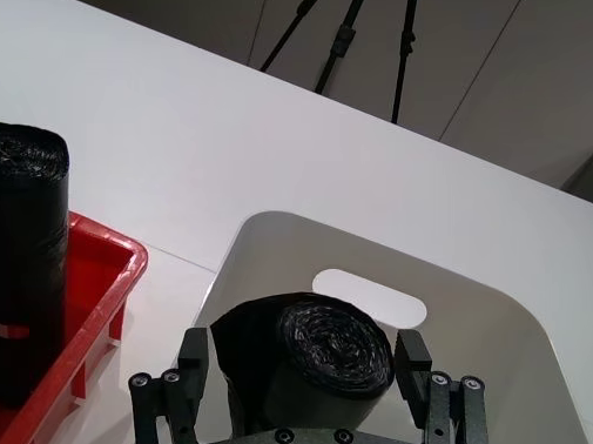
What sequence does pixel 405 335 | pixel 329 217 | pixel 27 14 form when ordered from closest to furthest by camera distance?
1. pixel 405 335
2. pixel 329 217
3. pixel 27 14

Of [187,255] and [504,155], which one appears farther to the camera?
[504,155]

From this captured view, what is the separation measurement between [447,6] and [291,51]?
0.896 metres

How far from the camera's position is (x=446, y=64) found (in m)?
2.510

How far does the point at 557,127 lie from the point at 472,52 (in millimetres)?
615

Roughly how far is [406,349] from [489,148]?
2799mm

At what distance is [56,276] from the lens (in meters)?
0.209

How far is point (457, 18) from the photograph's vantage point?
2360 millimetres

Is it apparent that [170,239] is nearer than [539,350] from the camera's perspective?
No

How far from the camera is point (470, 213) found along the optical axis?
714 mm

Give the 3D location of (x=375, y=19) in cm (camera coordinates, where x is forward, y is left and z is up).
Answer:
(255.5, -43.2, 111.8)

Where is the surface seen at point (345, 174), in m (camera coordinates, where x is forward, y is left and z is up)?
(0.668, -0.070, 0.068)

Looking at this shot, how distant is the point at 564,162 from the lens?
2.616 m

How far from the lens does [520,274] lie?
0.632 m

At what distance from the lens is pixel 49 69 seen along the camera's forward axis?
0.619 metres

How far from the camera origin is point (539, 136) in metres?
2.576

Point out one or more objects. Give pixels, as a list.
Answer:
- black roll (311, 362)

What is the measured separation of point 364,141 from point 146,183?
401 millimetres
